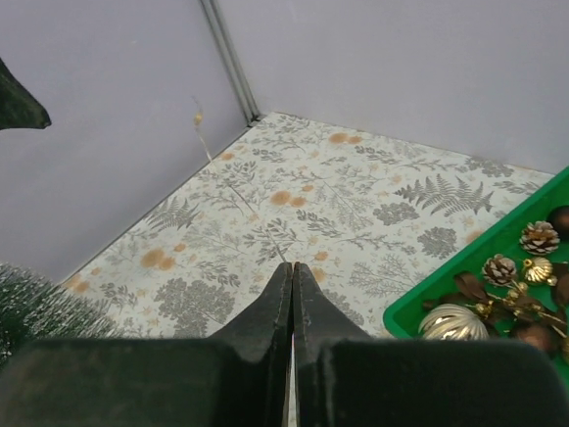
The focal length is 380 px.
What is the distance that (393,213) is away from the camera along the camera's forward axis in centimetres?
63.7

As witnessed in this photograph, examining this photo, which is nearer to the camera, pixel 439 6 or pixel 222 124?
pixel 439 6

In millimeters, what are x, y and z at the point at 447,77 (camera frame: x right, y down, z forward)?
(265, -221, 620)

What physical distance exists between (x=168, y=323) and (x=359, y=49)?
1.883ft

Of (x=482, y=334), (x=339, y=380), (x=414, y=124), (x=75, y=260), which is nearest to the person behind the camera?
(x=339, y=380)

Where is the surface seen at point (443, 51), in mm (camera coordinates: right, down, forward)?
(248, -253, 595)

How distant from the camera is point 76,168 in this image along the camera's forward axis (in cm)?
77.3

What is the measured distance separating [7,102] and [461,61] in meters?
0.58

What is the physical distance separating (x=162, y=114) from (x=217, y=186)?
213mm

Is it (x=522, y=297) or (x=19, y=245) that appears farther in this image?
(x=19, y=245)

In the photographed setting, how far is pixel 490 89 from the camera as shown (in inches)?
23.03

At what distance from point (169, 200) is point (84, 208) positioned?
172mm

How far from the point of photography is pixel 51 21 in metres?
0.67

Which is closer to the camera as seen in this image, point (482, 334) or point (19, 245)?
point (482, 334)

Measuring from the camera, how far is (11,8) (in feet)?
2.06

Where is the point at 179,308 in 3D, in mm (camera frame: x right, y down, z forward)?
(-168, 152, 617)

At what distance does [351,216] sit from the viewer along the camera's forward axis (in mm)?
657

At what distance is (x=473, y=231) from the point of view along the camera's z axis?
567 mm

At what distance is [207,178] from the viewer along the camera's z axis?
85.8 centimetres

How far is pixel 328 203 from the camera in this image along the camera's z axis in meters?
0.70

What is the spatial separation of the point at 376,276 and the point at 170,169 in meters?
0.58

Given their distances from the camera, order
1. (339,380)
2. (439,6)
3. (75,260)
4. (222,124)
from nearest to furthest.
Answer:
(339,380) < (439,6) < (75,260) < (222,124)

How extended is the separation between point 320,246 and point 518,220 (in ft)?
0.94
